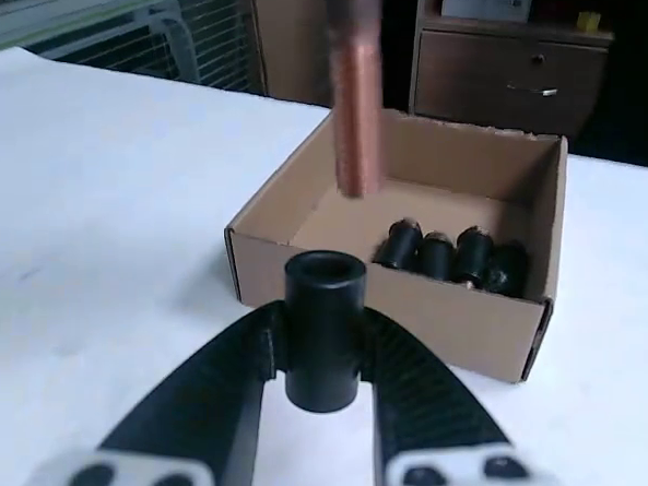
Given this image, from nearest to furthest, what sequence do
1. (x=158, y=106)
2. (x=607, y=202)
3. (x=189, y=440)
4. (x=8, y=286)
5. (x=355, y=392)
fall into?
(x=189, y=440)
(x=355, y=392)
(x=8, y=286)
(x=607, y=202)
(x=158, y=106)

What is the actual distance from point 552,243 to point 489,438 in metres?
0.164

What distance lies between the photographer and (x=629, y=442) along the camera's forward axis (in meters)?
0.204

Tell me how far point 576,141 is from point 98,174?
94.7 centimetres

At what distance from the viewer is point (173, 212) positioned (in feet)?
1.144

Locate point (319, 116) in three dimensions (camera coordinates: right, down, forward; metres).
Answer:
(-0.004, -0.120, 0.468)

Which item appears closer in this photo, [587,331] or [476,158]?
[587,331]

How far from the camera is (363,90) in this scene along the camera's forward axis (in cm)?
9.6

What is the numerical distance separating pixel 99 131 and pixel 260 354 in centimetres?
40.7

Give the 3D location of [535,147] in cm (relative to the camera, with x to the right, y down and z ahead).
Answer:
(13.6, -6.1, 31.4)

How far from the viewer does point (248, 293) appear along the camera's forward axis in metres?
0.273

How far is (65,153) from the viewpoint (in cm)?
42.1

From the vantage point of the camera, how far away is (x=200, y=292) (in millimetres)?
284

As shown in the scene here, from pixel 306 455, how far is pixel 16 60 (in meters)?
0.649

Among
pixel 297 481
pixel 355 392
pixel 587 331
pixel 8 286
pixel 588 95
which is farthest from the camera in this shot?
pixel 588 95

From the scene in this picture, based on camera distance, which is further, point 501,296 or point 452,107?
point 452,107

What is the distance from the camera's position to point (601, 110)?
3.136ft

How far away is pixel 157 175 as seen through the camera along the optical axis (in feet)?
1.275

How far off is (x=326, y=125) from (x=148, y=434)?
27.2 cm

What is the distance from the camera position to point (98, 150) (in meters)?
0.425

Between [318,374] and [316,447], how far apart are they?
9.6cm

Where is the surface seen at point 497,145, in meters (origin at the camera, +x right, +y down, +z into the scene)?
(0.115, -0.064, 0.324)

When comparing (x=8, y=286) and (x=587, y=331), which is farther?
(x=8, y=286)
